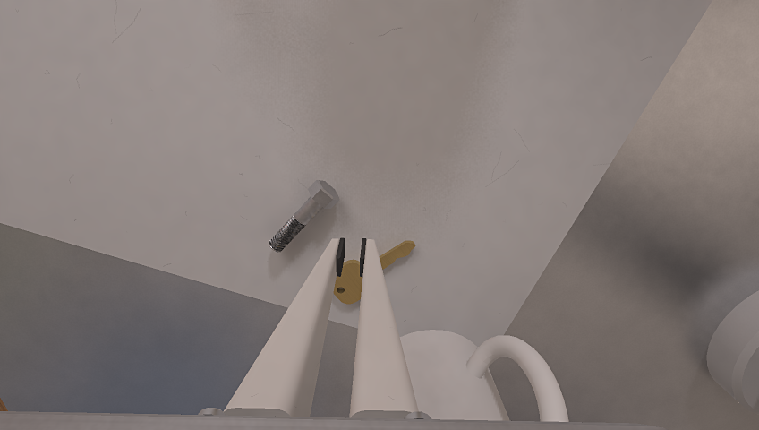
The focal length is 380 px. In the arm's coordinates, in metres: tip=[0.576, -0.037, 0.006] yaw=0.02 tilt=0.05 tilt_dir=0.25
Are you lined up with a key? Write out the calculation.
Key: at (353, 272)
Spot straight below the gripper: (355, 209)
Error right in the image ≈ -0.002 m
Error up in the image ≈ -0.034 m
Image right, in the arm's axes = (cos(yaw), sin(yaw)) = (cos(0.02), sin(0.02)) = (1.000, 0.020)
Image up, in the arm's axes = (-sin(yaw), cos(yaw)) = (-0.020, 1.000)
Move = error right * image right + error up * image up = -0.002 * (1.000, 0.020) + (-0.034) * (-0.020, 1.000) = (-0.001, -0.034) m
Goal = tip + move = (0.576, -0.037) + (-0.001, -0.034) = (0.575, -0.071) m
Distance to move = sqrt((-0.001)^2 + (-0.034)^2) = 0.034 m
Lined up (within 0.02 m)? 0.034 >= 0.02, so no
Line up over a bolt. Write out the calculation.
Bolt: at (305, 213)
Spot straight below the gripper: (355, 209)
Error right in the image ≈ -0.023 m
Error up in the image ≈ 0.001 m
Image right, in the arm's axes = (cos(yaw), sin(yaw)) = (cos(0.02), sin(0.02)) = (1.000, 0.020)
Image up, in the arm's axes = (-sin(yaw), cos(yaw)) = (-0.020, 1.000)
Move = error right * image right + error up * image up = -0.023 * (1.000, 0.020) + 0.001 * (-0.020, 1.000) = (-0.023, 0.001) m
Goal = tip + move = (0.576, -0.037) + (-0.023, 0.001) = (0.553, -0.036) m
Distance to move = sqrt((-0.023)^2 + 0.001^2) = 0.023 m
Lined up before the move (within 0.02 m)? 0.023 >= 0.02, so no
